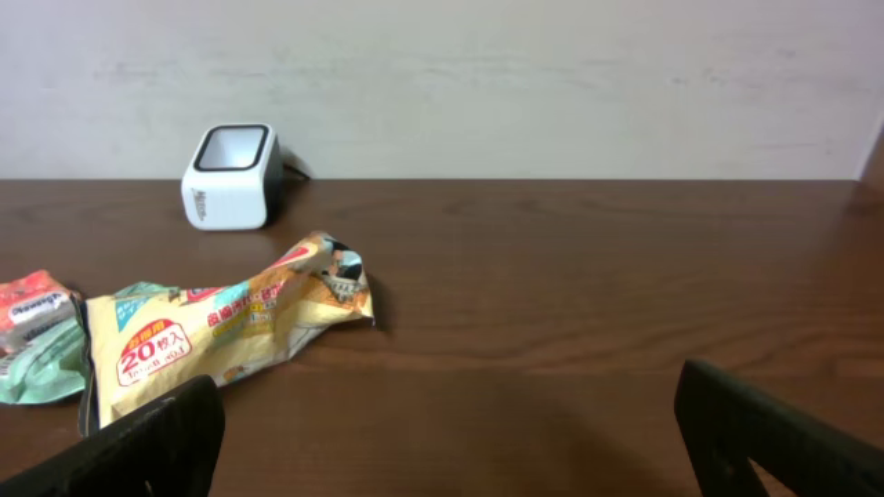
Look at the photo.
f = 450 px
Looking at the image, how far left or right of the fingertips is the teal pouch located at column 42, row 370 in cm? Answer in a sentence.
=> Lining my fingers up with the teal pouch located at column 42, row 370 takes a sideways move of 25.3 centimeters to the left.
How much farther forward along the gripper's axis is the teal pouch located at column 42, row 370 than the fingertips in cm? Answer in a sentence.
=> The forward distance from the fingertips along the gripper's pointing direction to the teal pouch located at column 42, row 370 is 15.0 centimeters.
